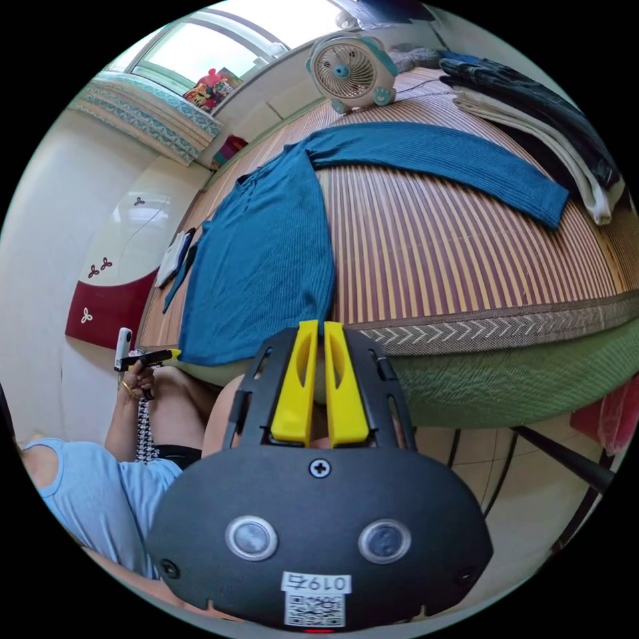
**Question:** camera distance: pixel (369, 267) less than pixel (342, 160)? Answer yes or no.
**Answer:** yes

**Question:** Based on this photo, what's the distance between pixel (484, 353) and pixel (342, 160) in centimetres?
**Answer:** 41.8 centimeters

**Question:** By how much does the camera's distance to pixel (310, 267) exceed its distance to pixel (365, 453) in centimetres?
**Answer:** 23.0 centimeters

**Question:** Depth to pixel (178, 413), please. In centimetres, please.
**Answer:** 51.3 centimeters

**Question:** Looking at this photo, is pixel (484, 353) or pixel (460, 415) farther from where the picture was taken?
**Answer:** pixel (460, 415)

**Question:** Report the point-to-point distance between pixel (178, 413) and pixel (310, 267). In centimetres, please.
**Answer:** 69.3 centimeters

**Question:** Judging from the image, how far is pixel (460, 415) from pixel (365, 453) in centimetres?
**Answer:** 20.8 centimeters

